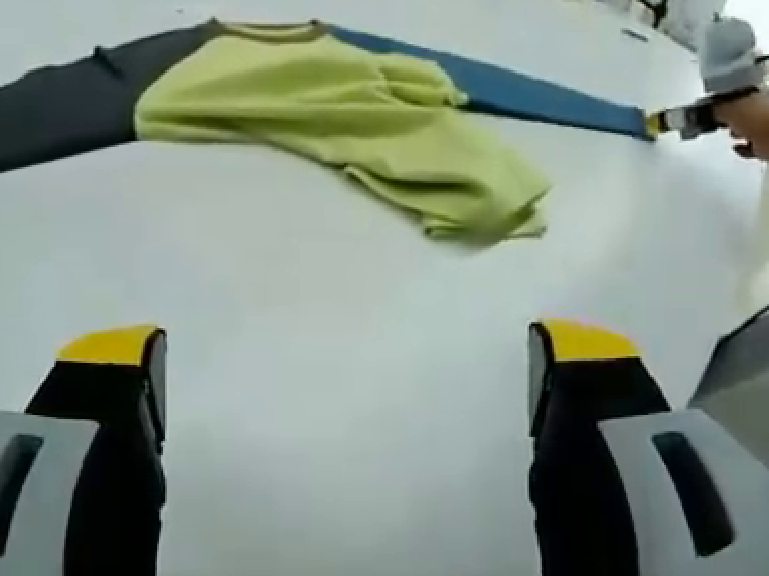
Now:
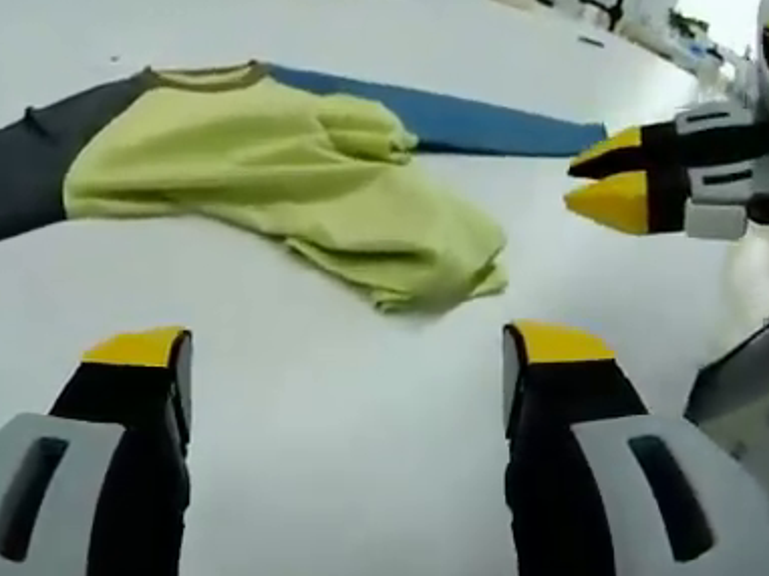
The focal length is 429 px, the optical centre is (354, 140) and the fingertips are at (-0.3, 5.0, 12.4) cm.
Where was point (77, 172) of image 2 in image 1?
[148, 100]
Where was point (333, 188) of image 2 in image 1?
[392, 127]
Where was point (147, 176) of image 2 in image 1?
[216, 107]
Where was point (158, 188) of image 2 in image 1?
[226, 117]
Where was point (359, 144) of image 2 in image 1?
[415, 94]
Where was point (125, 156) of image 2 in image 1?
[194, 90]
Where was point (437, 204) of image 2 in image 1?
[488, 147]
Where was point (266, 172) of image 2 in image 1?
[331, 108]
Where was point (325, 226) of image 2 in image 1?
[383, 158]
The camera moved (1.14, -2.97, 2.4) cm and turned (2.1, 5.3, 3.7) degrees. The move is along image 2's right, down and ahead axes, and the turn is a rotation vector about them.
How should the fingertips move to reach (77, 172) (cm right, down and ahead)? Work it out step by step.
Same point in image 1: (148, 100)
Lens distortion: too large to triangulate
Estimated depth ≈ 24.8 cm
Right of the camera ≈ -18.9 cm
Down from the camera ≈ 2.2 cm
Offset = (right, down, depth) − fingertips = (-18.9, 2.2, 24.8) − (-0.3, 5.0, 12.4) = (-18.6, -2.8, 12.4) cm
Would closing now pinch that exact spot? no
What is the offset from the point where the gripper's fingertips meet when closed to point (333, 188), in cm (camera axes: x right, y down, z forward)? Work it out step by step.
Same point in image 1: (392, 127)
Lens distortion: small
Corrected for the turn = (392, 127) rotated by (-2.1, -5.3, -3.7) degrees = (352, 142)
Parallax in y = 142 − 188 = -46 px
Pixels from centre = 142 − 140 = 2 px
Depth = (focal length × move down − pixels from centre × move ahead) / parallax = (429 × (-2.97) − 2 × 2.4) / (-46) = (-1274.13 − 4.8) / (-46) = -1278.93 / (-46) = 27.8 cm
Right of the camera = (x − centre x) × depth / focal length = (333 − 354) × 27.8 / 429 = -1.4 cm
Down from the camera = (y − centre y) × depth / focal length = (188 − 140) × 27.8 / 429 = 3.1 cm
Offset = (right, down, depth) − fingertips = (-1.4, 3.1, 27.8) − (-0.3, 5.0, 12.4) = (-1.1, -1.9, 15.4) cm
Would closing now pinch that exact spot? no
